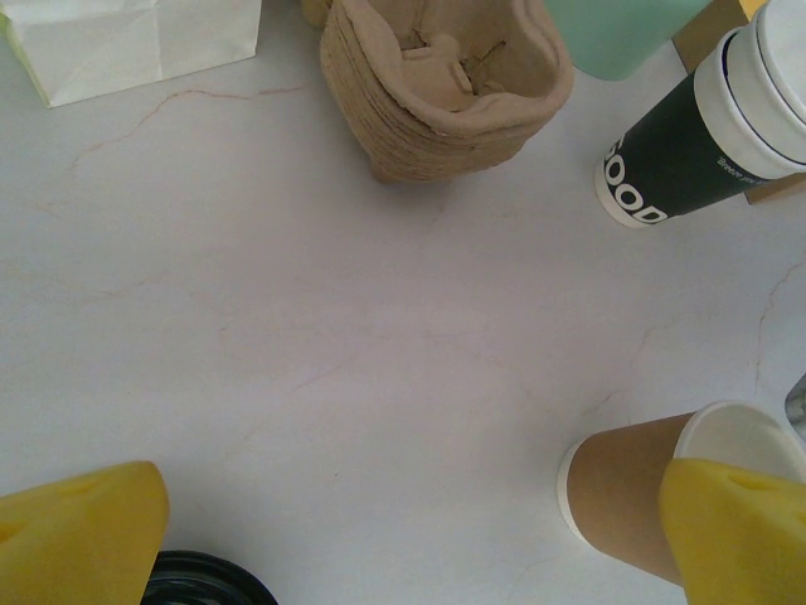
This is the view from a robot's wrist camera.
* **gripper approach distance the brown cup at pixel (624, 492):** 98 mm.
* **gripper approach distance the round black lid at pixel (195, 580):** 41 mm.
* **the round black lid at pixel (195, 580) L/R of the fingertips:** Left.
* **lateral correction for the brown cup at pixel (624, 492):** Right.
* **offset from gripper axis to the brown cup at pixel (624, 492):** Right: 99 mm, down: 105 mm.
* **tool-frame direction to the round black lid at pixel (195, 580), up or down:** Down.
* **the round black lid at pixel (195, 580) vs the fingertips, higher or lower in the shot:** Lower.
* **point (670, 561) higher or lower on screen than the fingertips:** Lower.
